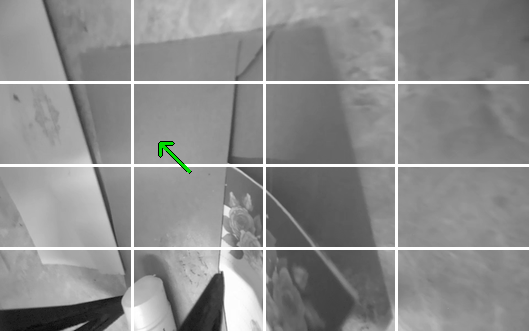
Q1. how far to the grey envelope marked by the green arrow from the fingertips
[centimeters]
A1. about 8.6 centimetres

